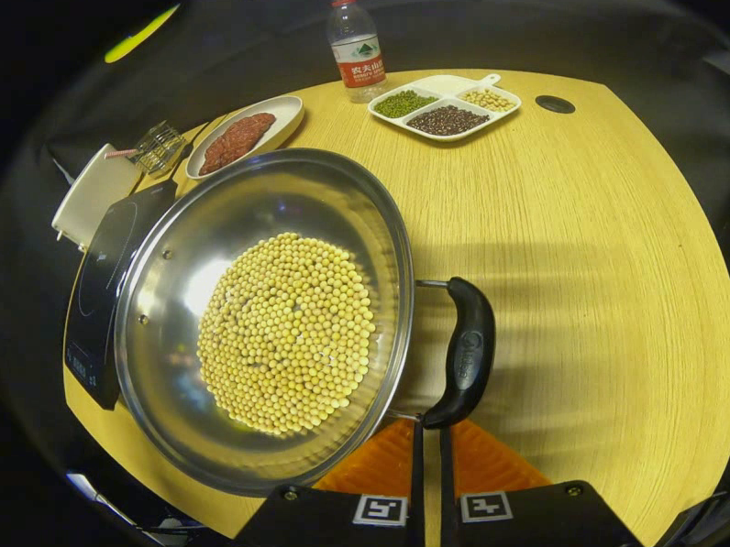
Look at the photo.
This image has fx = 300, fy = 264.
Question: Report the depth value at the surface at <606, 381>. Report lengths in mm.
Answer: 138 mm

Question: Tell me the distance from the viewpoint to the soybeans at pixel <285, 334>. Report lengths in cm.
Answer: 21.5 cm

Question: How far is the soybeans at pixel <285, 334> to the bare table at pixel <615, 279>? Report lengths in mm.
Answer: 263 mm

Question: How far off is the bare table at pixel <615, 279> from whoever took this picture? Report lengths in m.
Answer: 0.166 m

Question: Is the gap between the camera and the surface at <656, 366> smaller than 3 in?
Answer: nope

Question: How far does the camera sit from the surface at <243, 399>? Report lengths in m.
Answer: 0.201 m

